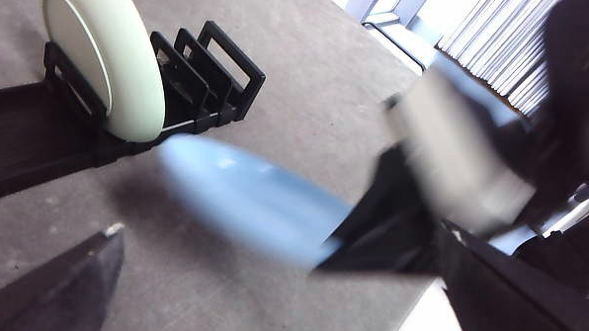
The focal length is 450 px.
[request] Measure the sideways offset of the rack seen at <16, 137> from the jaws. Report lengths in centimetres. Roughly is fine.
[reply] 26 centimetres to the left
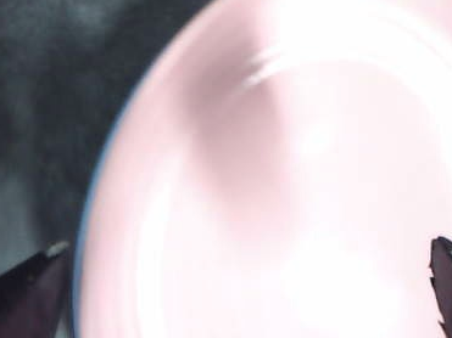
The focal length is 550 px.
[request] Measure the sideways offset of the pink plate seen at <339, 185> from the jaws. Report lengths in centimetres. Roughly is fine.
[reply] 3 centimetres to the right
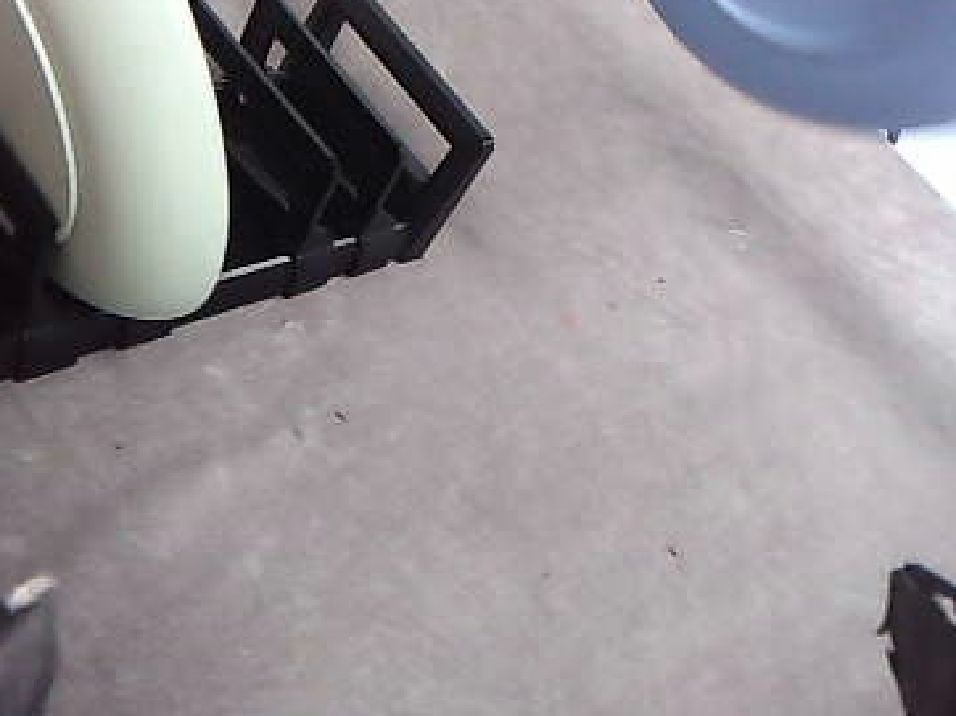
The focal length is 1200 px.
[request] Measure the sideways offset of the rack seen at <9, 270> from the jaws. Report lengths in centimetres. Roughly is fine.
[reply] 16 centimetres to the left
